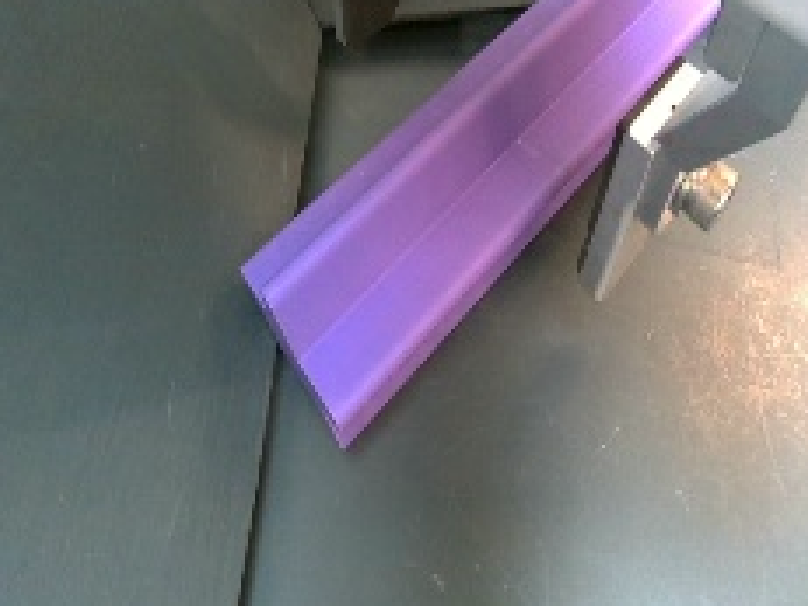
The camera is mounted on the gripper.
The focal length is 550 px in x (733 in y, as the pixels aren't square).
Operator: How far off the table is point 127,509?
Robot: 2.8 centimeters
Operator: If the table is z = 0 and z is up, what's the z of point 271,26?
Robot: 2.4 centimeters
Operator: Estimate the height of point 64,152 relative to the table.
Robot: 5.2 centimeters
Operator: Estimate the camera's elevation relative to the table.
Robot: 13.4 centimeters
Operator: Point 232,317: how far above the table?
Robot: 1.8 centimeters
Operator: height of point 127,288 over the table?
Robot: 3.7 centimeters
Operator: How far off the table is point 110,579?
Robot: 2.8 centimeters
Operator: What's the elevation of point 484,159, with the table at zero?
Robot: 3.0 centimeters
